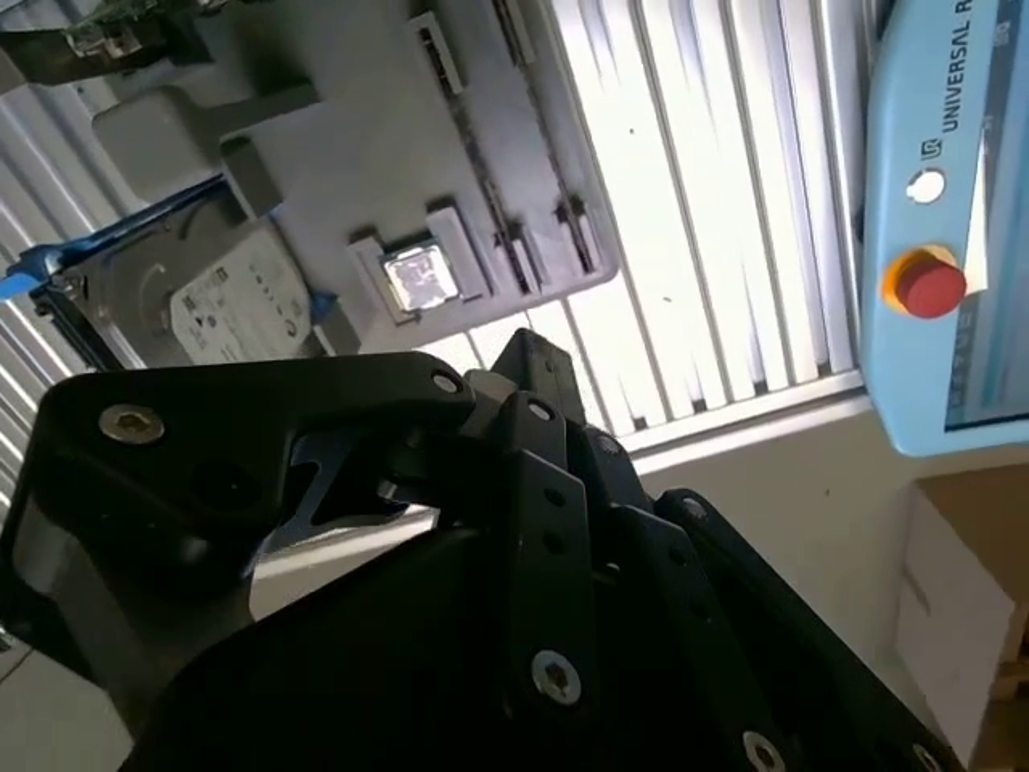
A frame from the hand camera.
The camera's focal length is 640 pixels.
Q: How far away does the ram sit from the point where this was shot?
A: 240mm.
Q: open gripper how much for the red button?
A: 31mm.
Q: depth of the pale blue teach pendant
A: 312mm.
